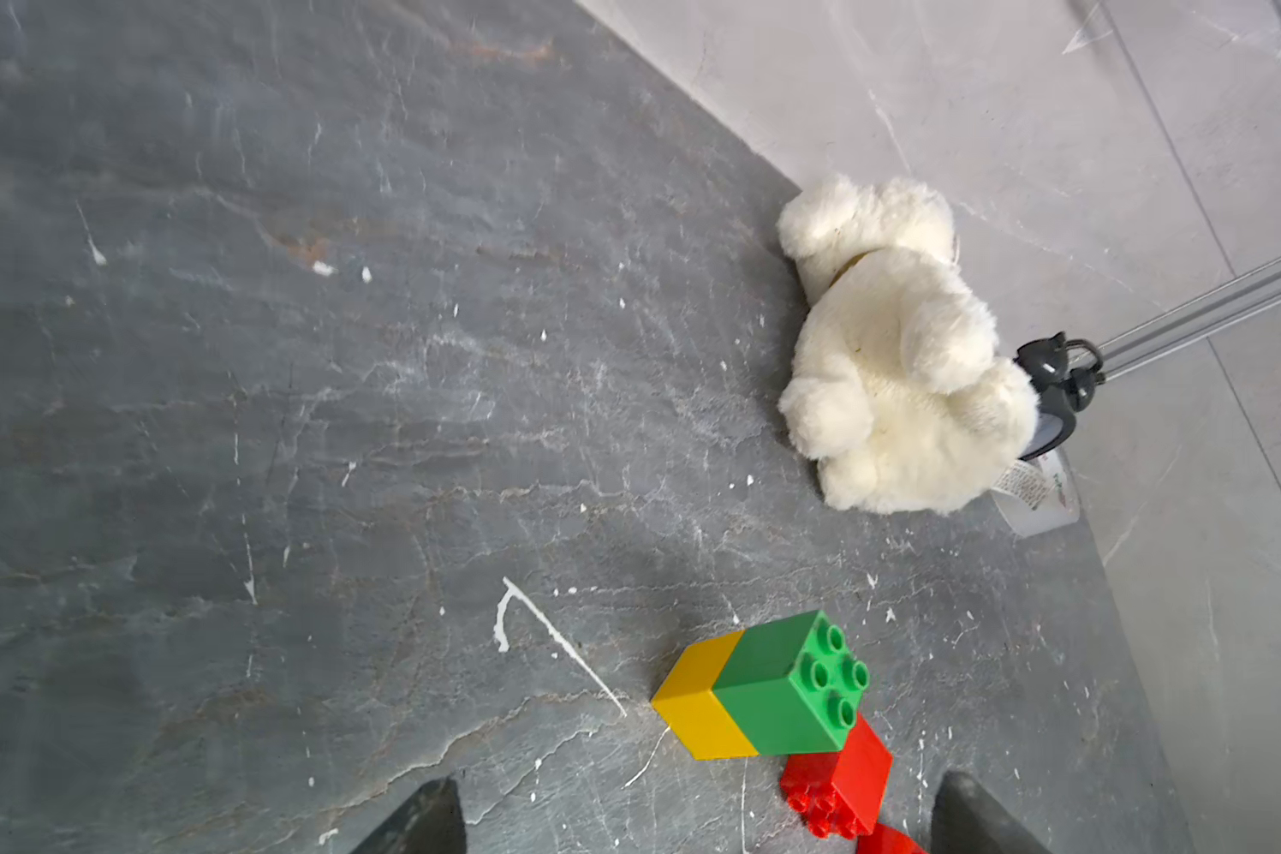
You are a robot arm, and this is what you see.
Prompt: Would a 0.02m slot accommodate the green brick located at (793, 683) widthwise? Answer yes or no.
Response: No

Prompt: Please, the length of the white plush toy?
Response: Roughly 0.225m

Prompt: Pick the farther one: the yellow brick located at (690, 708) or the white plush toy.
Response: The white plush toy

